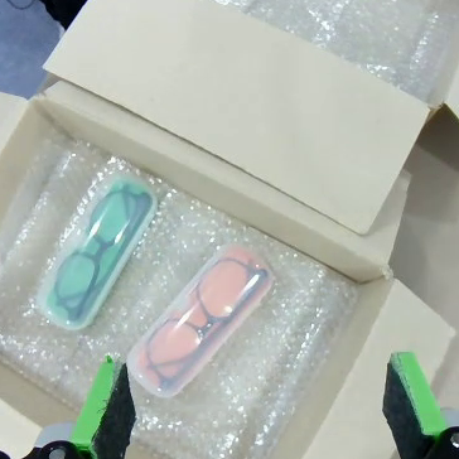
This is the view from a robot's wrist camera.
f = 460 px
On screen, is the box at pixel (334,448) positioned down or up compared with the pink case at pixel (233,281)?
Down.

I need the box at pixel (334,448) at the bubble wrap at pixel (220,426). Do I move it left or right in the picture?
Left.

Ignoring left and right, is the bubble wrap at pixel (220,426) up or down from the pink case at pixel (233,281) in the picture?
Down.

